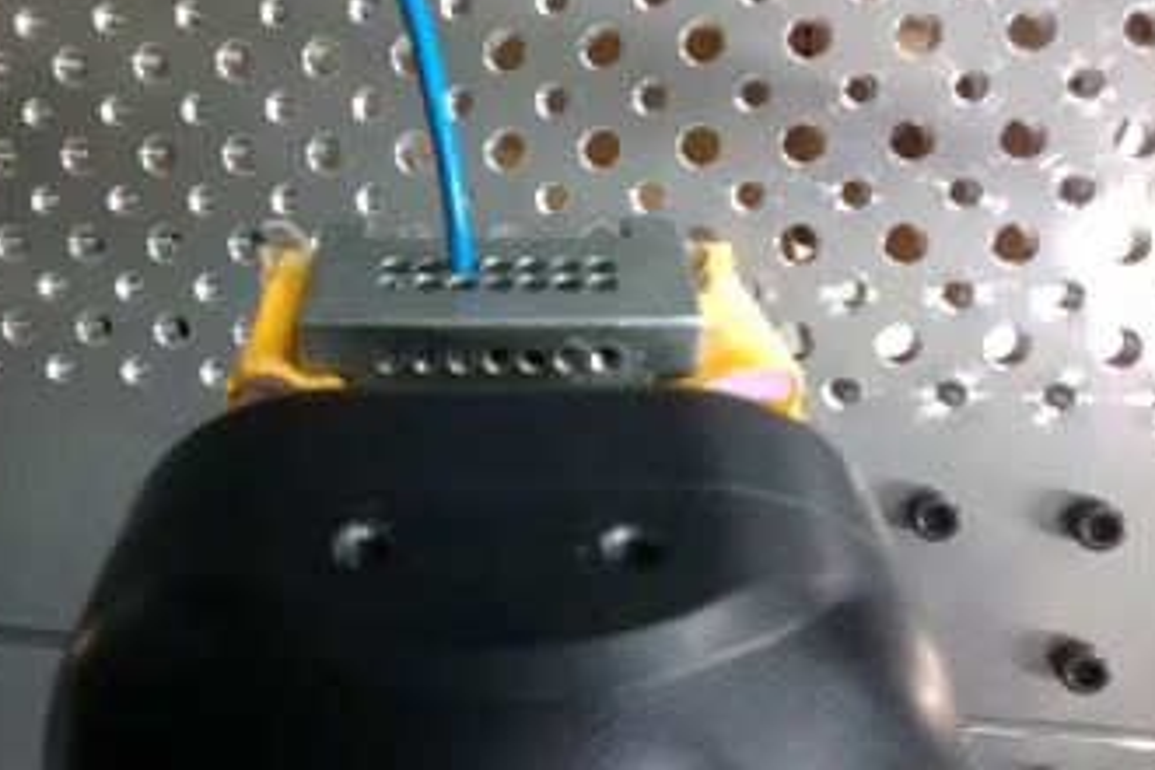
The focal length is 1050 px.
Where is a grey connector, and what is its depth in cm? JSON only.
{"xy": [572, 313], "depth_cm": 11.3}
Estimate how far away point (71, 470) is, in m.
0.26
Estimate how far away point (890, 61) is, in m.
0.20
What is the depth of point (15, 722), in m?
0.28
